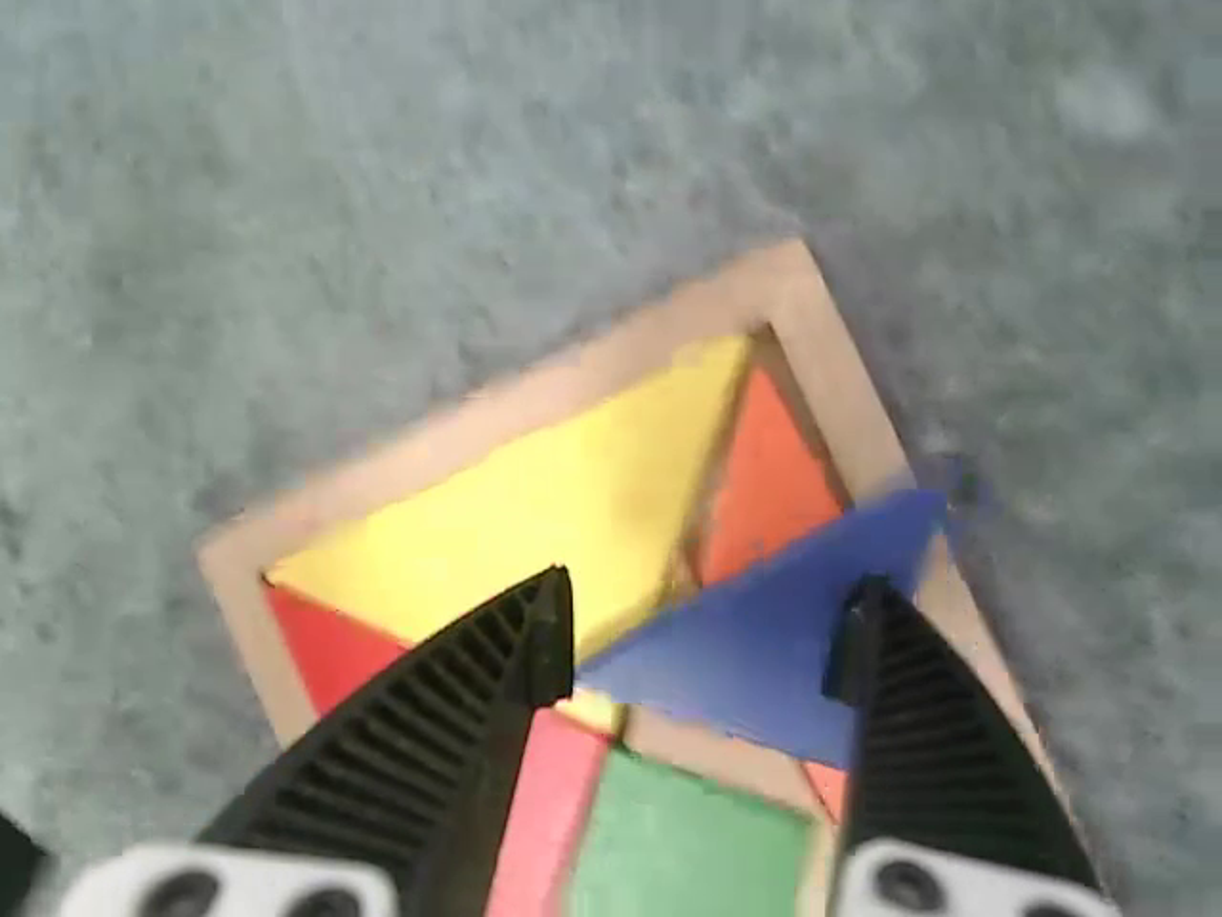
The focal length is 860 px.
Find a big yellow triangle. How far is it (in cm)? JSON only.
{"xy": [592, 495], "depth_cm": 14.2}
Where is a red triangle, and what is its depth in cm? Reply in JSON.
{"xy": [337, 650], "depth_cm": 15.5}
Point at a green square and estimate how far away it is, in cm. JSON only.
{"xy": [676, 845], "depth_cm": 14.2}
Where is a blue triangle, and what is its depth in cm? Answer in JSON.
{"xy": [732, 660], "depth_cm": 13.3}
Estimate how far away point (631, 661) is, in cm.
13.5
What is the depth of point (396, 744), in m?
0.09
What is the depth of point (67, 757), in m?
0.18
